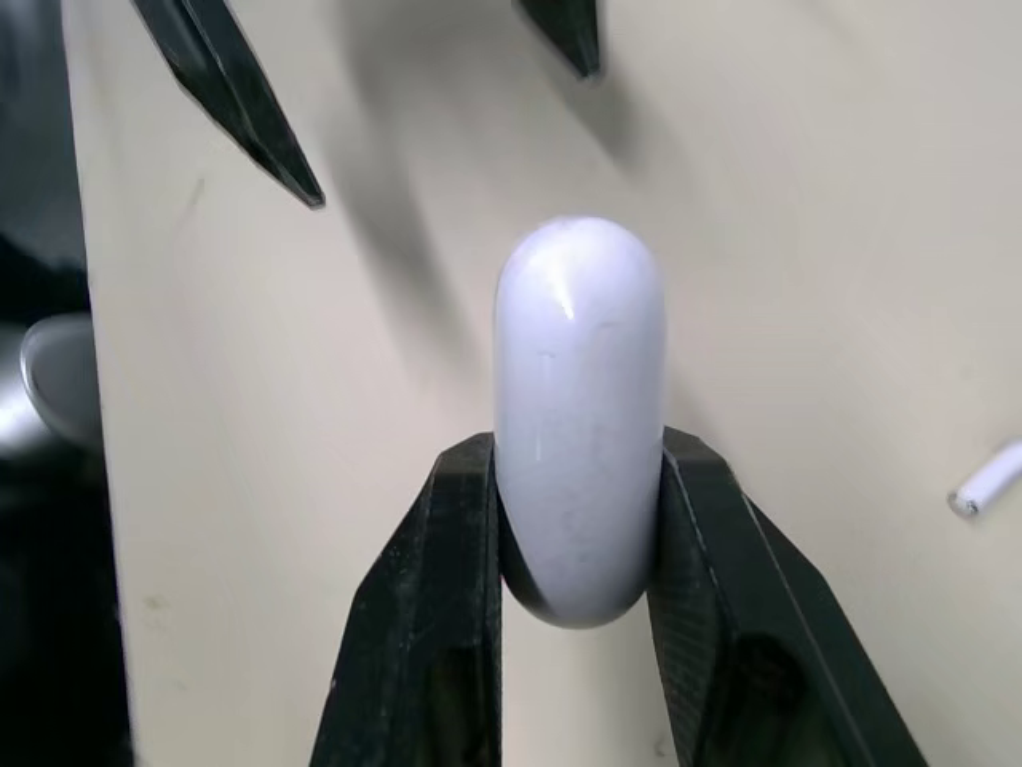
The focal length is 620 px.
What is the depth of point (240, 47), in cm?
12.8
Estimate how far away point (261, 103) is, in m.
0.129
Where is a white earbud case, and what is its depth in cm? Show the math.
Location: (577, 401)
Edge pixels: (568, 627), (586, 218)
Span in pixels = sqrt((586 - 568)^2 + (627 - 218)^2) = 409 px
Physical span ≈ 4.9 cm
Depth = focal length * physical span / span in pixels = 620 * 4.9 / 409 = 7.4 cm
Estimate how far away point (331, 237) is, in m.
0.196
